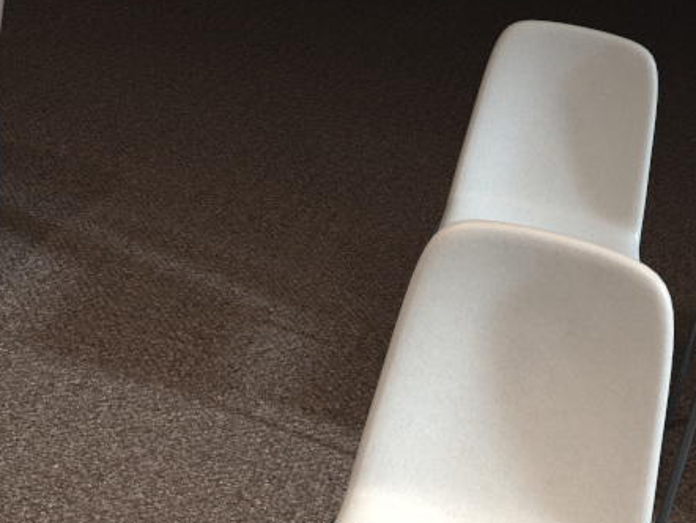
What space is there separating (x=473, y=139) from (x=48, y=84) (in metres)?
2.06

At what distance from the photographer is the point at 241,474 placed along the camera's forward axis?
9.70 feet

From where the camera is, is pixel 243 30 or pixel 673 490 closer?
pixel 673 490

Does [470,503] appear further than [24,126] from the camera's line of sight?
No

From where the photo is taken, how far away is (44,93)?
15.2 feet

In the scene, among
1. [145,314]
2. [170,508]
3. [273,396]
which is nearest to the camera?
[170,508]

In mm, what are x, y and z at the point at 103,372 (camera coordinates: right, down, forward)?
(-548, 240, 3199)

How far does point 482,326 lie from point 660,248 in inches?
93.0

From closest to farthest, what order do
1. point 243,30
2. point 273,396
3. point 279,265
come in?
point 273,396 → point 279,265 → point 243,30

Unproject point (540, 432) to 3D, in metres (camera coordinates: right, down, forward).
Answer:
(0.28, 0.24, 2.12)

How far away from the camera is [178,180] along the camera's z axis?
4.19 meters

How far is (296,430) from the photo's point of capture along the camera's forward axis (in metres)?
3.13

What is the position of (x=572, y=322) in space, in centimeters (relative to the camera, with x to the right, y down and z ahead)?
(33, 8, 207)

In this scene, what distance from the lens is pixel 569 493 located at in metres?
2.12

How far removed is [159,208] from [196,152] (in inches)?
18.0

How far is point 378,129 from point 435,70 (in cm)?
82

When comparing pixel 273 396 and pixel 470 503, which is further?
pixel 273 396

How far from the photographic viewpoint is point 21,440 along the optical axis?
9.61 feet

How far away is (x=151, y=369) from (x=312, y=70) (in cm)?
230

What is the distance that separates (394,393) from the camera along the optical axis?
6.93 ft

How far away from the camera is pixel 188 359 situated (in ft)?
10.8

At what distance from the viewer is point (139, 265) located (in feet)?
12.0

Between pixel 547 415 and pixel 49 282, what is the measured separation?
1743mm
